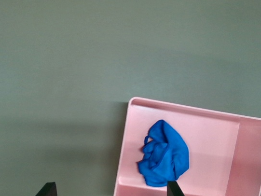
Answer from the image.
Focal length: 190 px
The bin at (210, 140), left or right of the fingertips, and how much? 0.246 m to the right
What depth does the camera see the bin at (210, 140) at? 0.501 m
